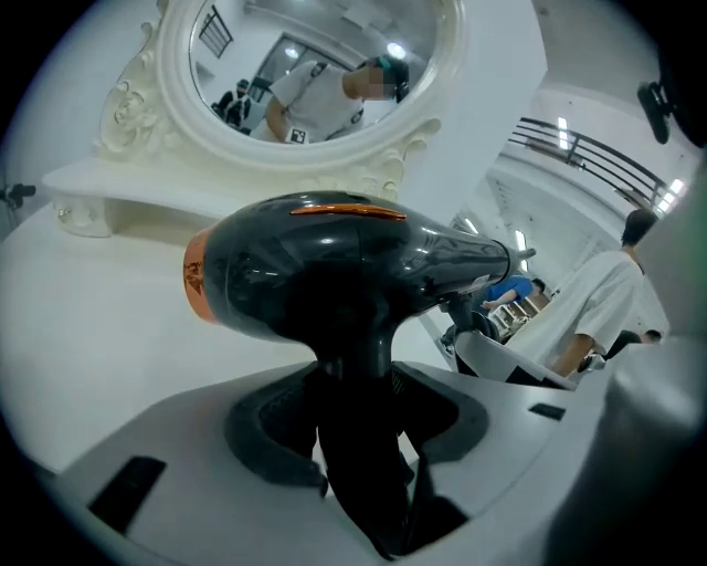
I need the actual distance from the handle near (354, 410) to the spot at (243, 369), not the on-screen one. 13.7 cm
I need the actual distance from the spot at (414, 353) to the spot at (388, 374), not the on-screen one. 28.3 cm
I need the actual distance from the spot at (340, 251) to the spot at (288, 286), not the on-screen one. 2.5 cm
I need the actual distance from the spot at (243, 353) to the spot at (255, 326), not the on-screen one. 12.8 cm
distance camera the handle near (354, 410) 7.3 cm
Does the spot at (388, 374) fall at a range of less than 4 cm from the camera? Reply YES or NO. NO
